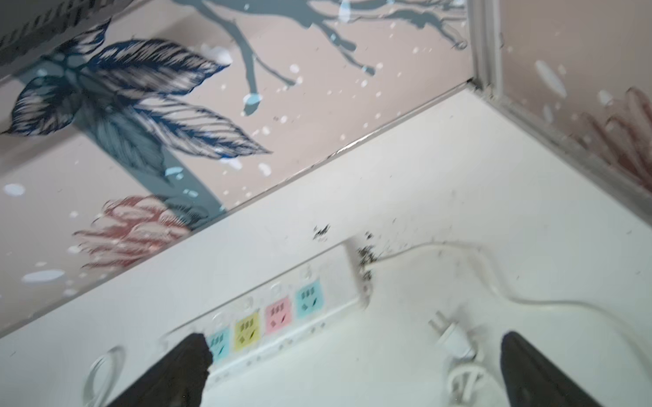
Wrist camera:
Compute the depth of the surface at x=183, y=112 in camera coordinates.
Estimated at 0.502 meters.
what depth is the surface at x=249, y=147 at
Around 0.559 meters.
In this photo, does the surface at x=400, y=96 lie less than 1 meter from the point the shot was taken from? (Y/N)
Y
